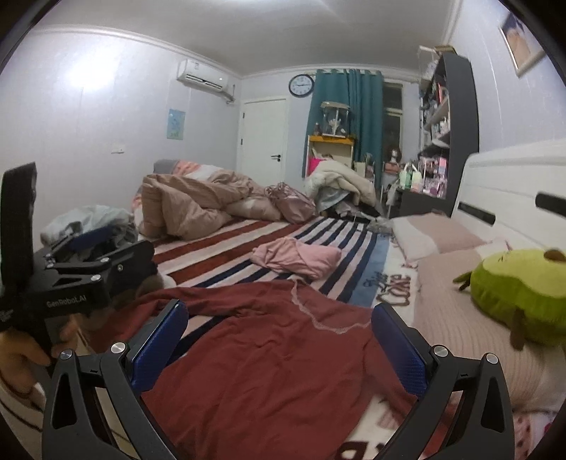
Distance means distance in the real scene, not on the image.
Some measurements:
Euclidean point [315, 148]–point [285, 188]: 6.4ft.
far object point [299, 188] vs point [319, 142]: Point [299, 188].
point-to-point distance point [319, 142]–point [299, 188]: 2.6ft.
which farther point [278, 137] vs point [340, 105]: Point [278, 137].
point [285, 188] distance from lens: 4.0ft.
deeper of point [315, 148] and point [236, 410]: Point [315, 148].
